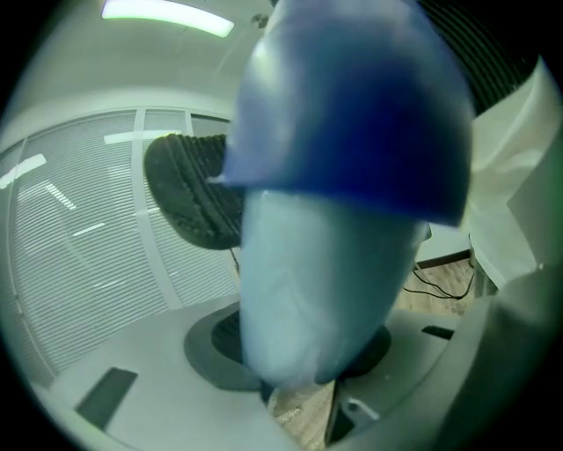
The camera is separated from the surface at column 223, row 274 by 98.7 cm.
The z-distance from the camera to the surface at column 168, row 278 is 69.1 cm.
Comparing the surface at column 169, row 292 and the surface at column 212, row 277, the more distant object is the surface at column 212, row 277.
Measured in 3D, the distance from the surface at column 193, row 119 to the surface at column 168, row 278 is 157.8 cm.
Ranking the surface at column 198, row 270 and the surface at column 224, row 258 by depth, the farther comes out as the surface at column 224, row 258.
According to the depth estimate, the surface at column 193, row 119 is 105.5 cm from the camera.
